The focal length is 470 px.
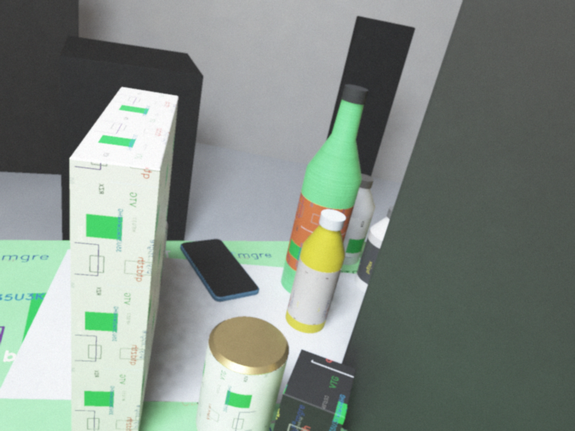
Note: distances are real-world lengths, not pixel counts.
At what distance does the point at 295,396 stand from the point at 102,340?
0.170m

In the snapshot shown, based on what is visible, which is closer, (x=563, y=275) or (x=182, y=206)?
(x=563, y=275)

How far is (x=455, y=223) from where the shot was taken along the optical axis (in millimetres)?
375

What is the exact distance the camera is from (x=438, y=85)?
0.346 metres

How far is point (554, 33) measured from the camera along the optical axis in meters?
0.307

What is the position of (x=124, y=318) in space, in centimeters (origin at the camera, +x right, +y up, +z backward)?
(-12.7, -8.0, -36.8)

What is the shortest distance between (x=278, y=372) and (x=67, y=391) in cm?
22.2

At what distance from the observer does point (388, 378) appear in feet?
1.481

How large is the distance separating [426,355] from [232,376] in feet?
0.571

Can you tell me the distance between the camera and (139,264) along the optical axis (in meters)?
0.347

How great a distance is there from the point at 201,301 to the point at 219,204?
2.283m

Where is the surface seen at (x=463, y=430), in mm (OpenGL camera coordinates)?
(163, -199, -436)

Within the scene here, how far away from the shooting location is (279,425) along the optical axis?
16.96 inches

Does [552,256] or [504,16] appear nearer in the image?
[504,16]

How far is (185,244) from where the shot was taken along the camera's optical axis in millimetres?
736

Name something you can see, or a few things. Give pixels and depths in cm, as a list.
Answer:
- bottle (317, 274): 57.9 cm
- phone (218, 270): 69.2 cm
- box (118, 256): 34.1 cm

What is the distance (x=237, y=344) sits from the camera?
418 mm

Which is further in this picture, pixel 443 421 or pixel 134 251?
pixel 443 421
